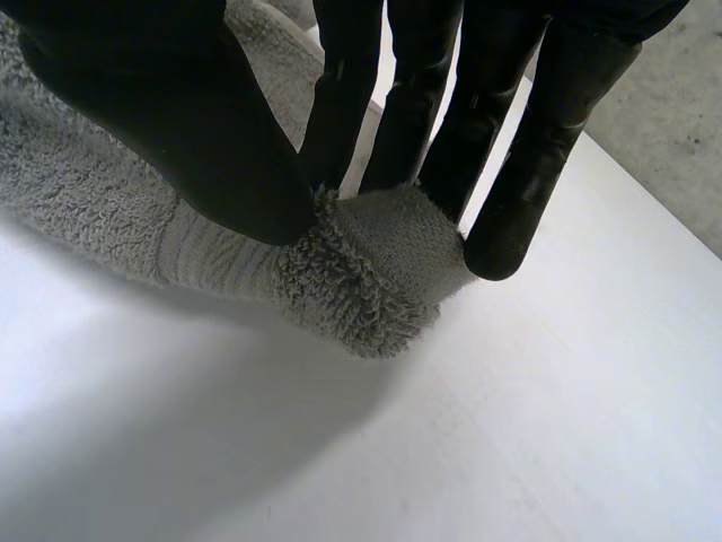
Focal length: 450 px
(1) what depth is the table located at x=508, y=429 at
Answer in centimetres. Reply in plain English.
Solution: Close to 20.9 centimetres.
(2) what depth is the point at x=437, y=219 at
Answer in centimetres. Reply in plain English.
Solution: Close to 12.5 centimetres.
(3) what depth is the point at x=558, y=469 at
Answer in centimetres. Reply in plain English.
Solution: Close to 20.9 centimetres.
(4) what depth is the point at x=133, y=523 at
Answer in centimetres. Reply in plain English.
Solution: Close to 12.5 centimetres.
(5) what depth is the point at x=344, y=62 at
Answer in centimetres. Reply in plain English.
Solution: Close to 13.7 centimetres.
(6) what depth is the point at x=422, y=404 at
Answer in centimetres. Reply in plain English.
Solution: Close to 19.4 centimetres.
(7) Depth of the point at x=64, y=255 from the viewer in centimetres? Reply in plain English.
Solution: Its depth is about 16.0 centimetres.
(8) how far is it the table located at x=508, y=429 to the point at x=422, y=404
Answer in centimetres. Reply in plain English.
Solution: 4.8 centimetres
